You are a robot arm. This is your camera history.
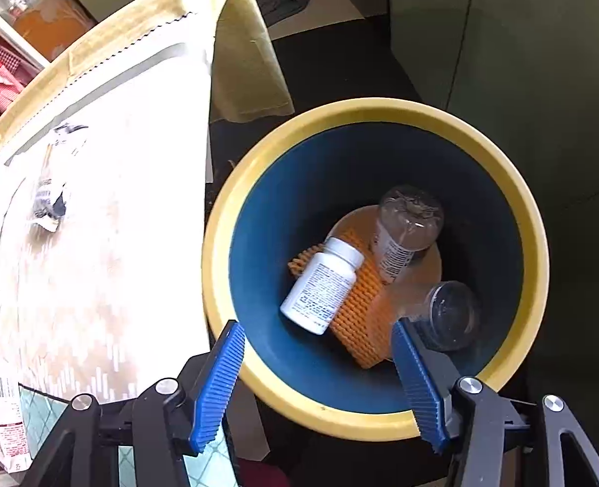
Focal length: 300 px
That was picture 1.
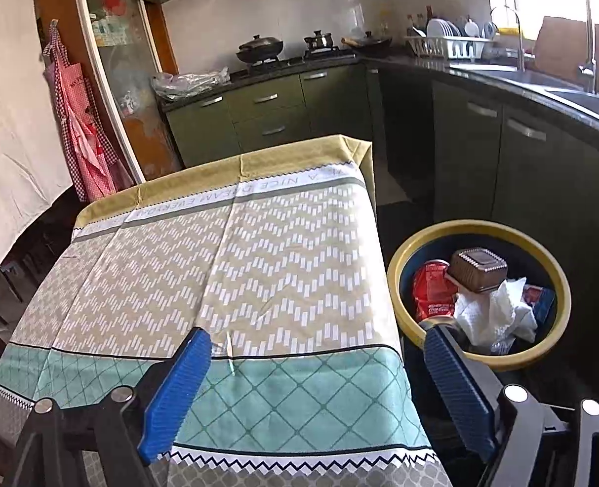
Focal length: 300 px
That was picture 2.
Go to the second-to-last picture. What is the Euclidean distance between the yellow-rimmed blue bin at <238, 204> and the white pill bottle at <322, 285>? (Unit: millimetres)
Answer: 101 millimetres
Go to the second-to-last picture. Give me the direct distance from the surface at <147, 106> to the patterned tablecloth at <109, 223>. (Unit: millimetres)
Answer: ~96 millimetres
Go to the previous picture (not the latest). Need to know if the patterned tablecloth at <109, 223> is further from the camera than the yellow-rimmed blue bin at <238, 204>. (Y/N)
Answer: N
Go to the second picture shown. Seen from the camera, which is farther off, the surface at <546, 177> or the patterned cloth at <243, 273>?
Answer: The surface at <546, 177> is more distant.
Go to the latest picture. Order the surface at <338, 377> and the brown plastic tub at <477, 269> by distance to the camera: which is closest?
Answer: The surface at <338, 377> is nearer.
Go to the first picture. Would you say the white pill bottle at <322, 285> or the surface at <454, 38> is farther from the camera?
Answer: the surface at <454, 38>
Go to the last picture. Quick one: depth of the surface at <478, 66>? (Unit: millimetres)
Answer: The surface at <478, 66> sits about 853 millimetres away.
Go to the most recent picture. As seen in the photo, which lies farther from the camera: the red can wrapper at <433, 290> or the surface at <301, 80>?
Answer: The surface at <301, 80> is more distant.
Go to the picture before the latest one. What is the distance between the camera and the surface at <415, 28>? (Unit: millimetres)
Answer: 642 millimetres, roughly.
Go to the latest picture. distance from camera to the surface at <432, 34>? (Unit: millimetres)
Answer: Roughly 1227 millimetres.
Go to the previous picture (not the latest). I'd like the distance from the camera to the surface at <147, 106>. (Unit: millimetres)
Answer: I'd say 198 millimetres.
